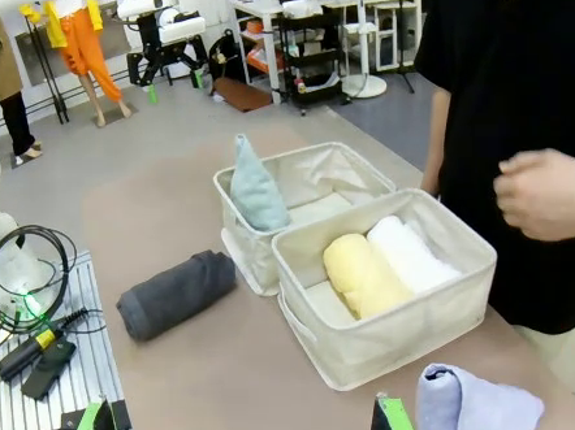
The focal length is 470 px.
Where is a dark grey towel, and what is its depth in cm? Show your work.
Position in the image: (160, 303)
Endpoints: (125, 322), (232, 262)
Apparent size = √((232 − 125)² + (322 − 262)²) = 123 px
Actual size ≈ 21.1 cm
Distance = focal length × actual size / apparent size = 470 × 21.1 / 123 = 80.6 cm
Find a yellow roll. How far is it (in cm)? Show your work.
Position in the image: (366, 281)
Endpoints: (339, 295), (384, 260)
Apparent size = √((384 − 339)² + (295 − 260)²) = 57 px
Actual size ≈ 9.2 cm
Distance = focal length × actual size / apparent size = 470 × 9.2 / 57 = 75.9 cm
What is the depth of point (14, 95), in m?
2.982
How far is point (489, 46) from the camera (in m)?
0.527
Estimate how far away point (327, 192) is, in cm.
97.4
